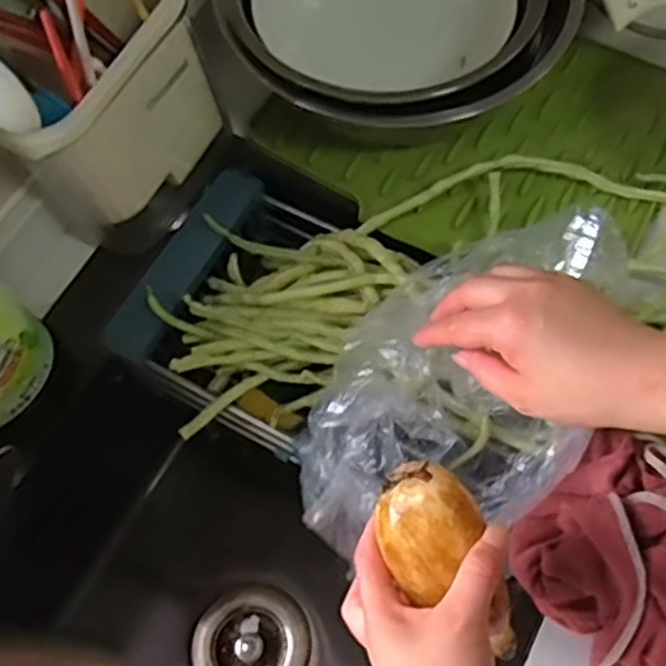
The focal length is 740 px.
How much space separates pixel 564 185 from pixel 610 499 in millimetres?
289

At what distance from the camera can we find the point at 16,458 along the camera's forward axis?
0.88m

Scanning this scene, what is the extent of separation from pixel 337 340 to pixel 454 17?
12.67 inches

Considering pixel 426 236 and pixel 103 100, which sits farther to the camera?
pixel 426 236

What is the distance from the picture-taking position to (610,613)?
1.459 feet

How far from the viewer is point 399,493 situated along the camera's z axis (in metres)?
0.40

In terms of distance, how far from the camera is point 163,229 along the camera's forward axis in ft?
2.13

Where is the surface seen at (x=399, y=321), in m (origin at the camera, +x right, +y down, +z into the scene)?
(0.053, -0.009, 0.583)

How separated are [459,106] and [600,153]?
158 millimetres

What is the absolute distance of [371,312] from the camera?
0.58 m

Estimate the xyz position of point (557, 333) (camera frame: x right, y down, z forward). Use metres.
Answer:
(0.119, 0.000, 0.385)

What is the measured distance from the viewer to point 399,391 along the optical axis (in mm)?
499

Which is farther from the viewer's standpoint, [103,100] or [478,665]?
[103,100]

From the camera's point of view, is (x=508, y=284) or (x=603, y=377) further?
(x=508, y=284)

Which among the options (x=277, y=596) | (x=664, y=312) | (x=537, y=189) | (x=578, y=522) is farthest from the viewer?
(x=277, y=596)

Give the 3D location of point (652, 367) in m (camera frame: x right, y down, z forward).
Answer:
(0.164, 0.018, 0.371)

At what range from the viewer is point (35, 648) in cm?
28.1

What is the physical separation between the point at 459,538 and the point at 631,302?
0.30m

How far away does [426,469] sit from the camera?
1.316 ft

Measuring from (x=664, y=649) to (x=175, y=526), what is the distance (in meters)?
0.66

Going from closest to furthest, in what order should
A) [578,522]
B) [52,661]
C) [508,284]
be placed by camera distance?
[52,661] < [508,284] < [578,522]

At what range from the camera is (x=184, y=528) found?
96.5 centimetres

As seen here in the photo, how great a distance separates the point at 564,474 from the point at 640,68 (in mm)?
411
